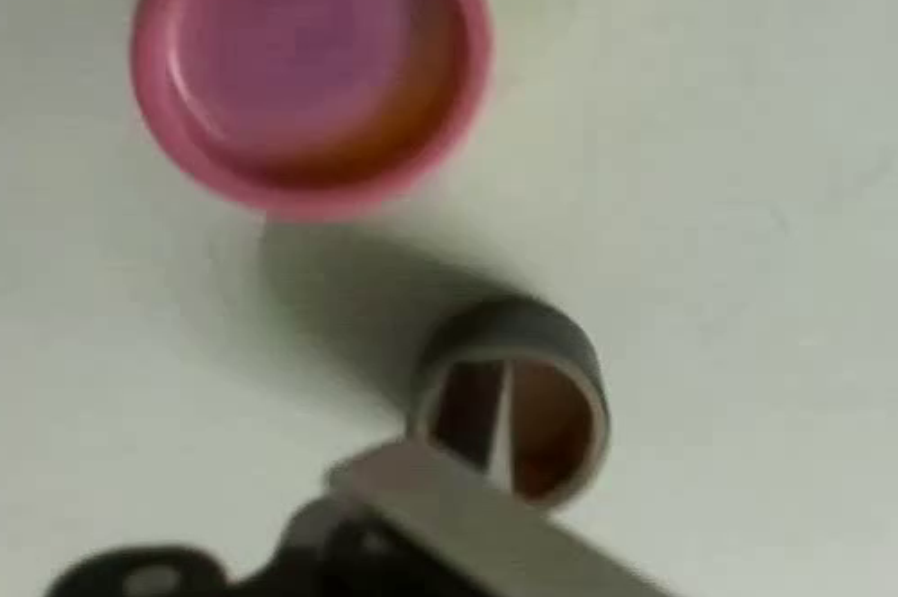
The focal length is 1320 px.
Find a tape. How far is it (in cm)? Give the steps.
Position in the image: (519, 328)
Opposite edges: (428, 340), (607, 441)
Size in pixels = √((607 - 428)² + (441 - 340)²) = 206 px
True size ≈ 4.7 cm
Distance = focal length · true size / size in pixels = 1320 · 4.7 / 206 = 30.1 cm
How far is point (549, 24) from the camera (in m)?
0.293
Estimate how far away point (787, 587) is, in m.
0.343
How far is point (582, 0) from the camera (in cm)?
29.3
